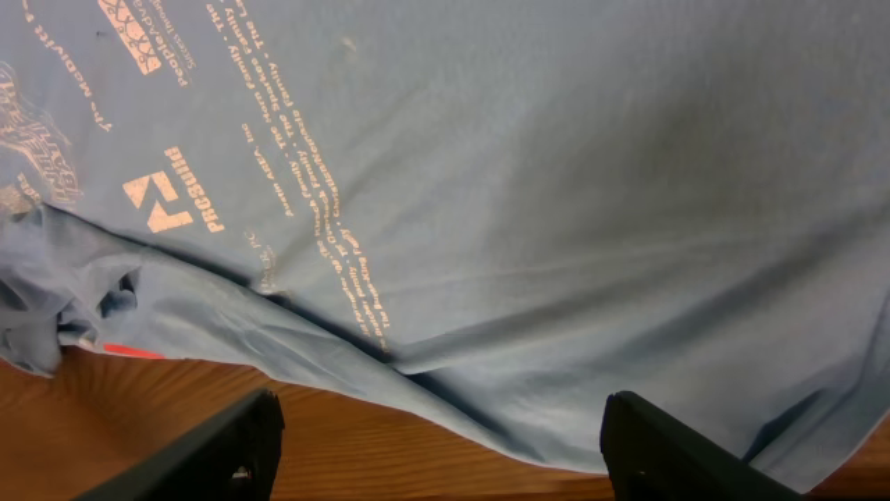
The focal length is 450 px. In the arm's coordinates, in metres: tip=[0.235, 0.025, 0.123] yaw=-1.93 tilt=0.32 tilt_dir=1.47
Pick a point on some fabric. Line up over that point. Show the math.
Fabric: pixel (490, 210)
Going straight down, the gripper lands at: (533, 188)
Gap right in the picture ≈ -0.019 m
Gap up in the picture ≈ -0.014 m
Picture right, in the arm's axes = (cos(yaw), sin(yaw)) = (cos(-1.93), sin(-1.93)) = (-0.352, -0.936)
Picture up, in the arm's axes = (-sin(yaw), cos(yaw)) = (0.936, -0.352)
Move = gap right × picture right + gap up × picture up = -0.019 × (-0.352, -0.936) + (-0.014) × (0.936, -0.352) = (-0.006, 0.023) m
Target = tip + move = (0.235, 0.025) + (-0.006, 0.023) = (0.229, 0.048) m
Length of the move = √((-0.006)² + 0.023²) = 0.024 m
Lined up before the move (within 0.02 m)? 0.024 ≥ 0.02, so no
